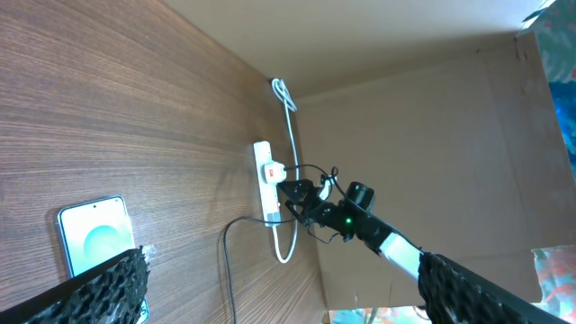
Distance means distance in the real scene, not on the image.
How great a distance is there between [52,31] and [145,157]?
0.535 feet

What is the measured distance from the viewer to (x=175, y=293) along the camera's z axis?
0.389 meters

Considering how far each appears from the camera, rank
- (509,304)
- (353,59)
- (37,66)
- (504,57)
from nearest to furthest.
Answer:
(509,304)
(37,66)
(353,59)
(504,57)

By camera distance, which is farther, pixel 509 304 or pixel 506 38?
pixel 506 38

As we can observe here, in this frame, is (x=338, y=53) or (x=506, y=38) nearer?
(x=338, y=53)

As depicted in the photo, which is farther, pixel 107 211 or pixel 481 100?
pixel 481 100

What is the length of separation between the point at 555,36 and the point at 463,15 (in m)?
0.906

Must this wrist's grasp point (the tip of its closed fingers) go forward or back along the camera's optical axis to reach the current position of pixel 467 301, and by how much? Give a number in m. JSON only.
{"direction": "back", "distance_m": 0.020}

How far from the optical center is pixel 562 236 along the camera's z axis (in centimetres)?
85.5

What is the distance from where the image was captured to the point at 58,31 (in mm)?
301

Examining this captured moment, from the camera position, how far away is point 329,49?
29.19 inches

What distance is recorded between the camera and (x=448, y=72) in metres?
0.940

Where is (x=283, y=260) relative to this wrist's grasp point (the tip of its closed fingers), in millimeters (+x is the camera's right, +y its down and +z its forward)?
(-13, 214, 646)

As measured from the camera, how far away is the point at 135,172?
362 mm

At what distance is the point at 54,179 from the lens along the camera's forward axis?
0.894 feet

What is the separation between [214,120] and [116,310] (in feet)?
1.642

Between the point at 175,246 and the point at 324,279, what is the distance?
2.563 ft

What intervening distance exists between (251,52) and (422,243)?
0.800 meters

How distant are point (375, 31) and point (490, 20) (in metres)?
0.310

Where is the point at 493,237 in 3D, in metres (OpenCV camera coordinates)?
(0.643, 0.232, 0.905)

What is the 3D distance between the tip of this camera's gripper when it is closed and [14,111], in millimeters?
297

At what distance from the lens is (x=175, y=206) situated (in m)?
0.416

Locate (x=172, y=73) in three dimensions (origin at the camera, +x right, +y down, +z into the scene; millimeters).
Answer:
(-184, -143, 461)

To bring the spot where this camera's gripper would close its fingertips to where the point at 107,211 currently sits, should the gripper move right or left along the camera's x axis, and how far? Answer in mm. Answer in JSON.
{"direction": "left", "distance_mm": 192}

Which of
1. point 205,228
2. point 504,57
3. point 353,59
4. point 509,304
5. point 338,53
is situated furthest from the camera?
point 504,57

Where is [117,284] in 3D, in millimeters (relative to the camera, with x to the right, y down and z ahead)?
(-47, 33, 79)

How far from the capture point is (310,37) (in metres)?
0.666
